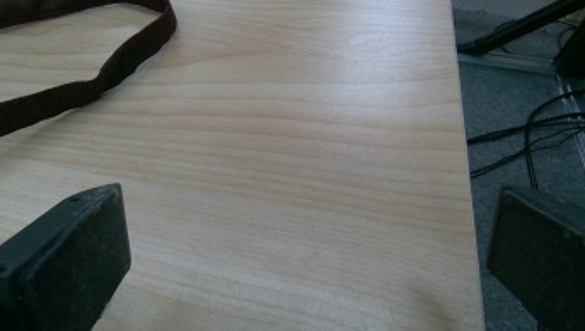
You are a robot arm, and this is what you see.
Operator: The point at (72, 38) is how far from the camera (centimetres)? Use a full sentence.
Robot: From the viewpoint of this photo, the point at (72, 38) is 18.5 centimetres away.
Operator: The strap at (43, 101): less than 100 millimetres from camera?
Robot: No
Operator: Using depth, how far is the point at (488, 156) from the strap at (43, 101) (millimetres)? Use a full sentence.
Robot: As the crow flies, the point at (488, 156) to the strap at (43, 101) is 1089 millimetres.
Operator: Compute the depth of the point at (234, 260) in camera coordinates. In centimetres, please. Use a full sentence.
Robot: The point at (234, 260) has a depth from the camera of 11.8 centimetres.
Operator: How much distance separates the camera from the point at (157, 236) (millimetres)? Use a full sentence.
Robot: Seen from the camera, the point at (157, 236) lies at a depth of 122 millimetres.
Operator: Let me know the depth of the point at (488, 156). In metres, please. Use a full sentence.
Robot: From where the picture was taken, the point at (488, 156) is about 1.032 metres away.
